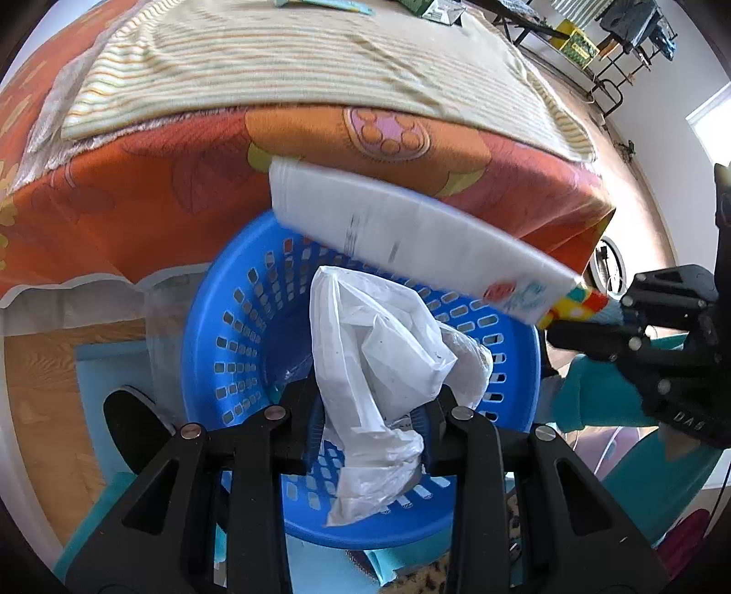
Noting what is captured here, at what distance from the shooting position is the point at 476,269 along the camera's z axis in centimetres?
10.6

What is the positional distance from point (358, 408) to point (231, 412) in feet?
0.464

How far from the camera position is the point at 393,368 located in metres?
0.084

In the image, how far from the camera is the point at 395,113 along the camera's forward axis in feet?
0.494

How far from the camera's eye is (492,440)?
62mm

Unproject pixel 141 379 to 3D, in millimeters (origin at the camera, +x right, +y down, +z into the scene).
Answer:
(-339, 137, 305)

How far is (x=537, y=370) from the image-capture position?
0.186 m

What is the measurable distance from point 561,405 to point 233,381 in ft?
1.341

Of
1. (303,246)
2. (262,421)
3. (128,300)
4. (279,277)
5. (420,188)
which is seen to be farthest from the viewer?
(128,300)

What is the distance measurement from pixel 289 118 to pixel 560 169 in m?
0.248

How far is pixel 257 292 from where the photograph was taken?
21.8 centimetres

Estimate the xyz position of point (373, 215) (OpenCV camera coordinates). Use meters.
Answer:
(0.003, -0.027, 0.104)

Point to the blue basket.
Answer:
[366,517]

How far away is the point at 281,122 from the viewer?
0.123 m

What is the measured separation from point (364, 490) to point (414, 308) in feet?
0.211

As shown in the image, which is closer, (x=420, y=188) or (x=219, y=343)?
(x=219, y=343)

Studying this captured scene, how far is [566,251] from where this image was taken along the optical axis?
1.304 feet

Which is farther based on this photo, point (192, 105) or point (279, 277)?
point (279, 277)
